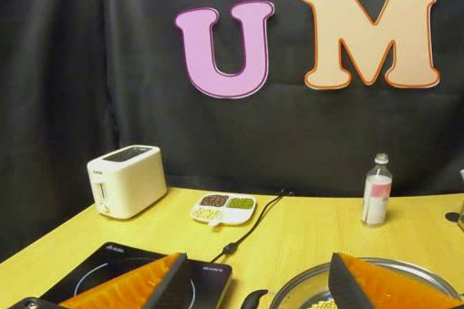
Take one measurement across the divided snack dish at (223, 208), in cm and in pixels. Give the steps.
True span ≈ 16.0 cm
Edge pixels: (191, 210), (254, 210)
Span in the image = 254 − 191 = 63 px
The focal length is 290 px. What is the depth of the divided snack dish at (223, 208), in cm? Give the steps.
Depth = focal length × true span ÷ span in the image = 290 × 16.0 ÷ 63 = 73.7 cm
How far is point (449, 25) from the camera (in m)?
0.57
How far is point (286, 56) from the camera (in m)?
0.73
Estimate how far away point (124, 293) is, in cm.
9.8
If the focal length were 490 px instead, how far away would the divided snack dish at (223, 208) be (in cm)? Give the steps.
Depth = focal length × true span ÷ span in the image = 490 × 16.0 ÷ 63 = 124.4 cm
